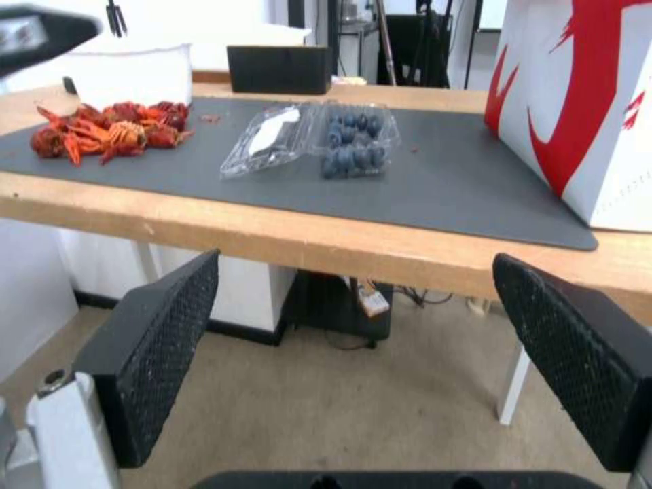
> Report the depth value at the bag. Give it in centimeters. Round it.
29 centimeters
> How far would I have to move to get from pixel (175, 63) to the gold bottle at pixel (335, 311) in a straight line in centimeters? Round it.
I don't see the gold bottle anywhere in the frame.
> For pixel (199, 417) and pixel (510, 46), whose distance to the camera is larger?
pixel (199, 417)
